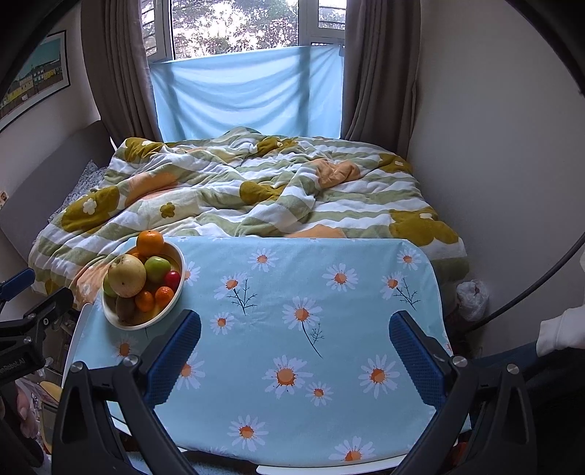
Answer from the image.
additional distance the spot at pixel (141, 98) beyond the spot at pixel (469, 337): 0.339 m.
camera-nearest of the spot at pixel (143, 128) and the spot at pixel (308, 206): The spot at pixel (308, 206).
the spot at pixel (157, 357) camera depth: 0.069 m.
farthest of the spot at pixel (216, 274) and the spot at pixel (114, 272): The spot at pixel (216, 274).
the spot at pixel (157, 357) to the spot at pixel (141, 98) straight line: 1.642 m.
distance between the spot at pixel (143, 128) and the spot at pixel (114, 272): 1.435 m.
